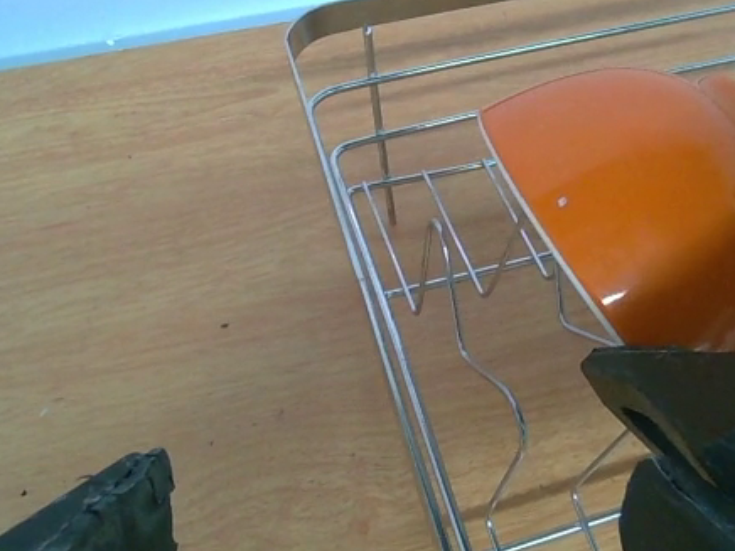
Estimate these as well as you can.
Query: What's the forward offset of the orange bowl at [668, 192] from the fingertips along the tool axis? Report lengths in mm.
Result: Around 65mm to go.
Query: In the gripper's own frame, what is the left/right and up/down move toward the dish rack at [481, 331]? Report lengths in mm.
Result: You'd move 35mm right and 87mm down.
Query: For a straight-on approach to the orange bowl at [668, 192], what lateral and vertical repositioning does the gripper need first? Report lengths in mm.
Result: Adjust 58mm right and 22mm up.
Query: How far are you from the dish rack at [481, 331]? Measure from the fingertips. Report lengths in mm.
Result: My estimate: 205mm.
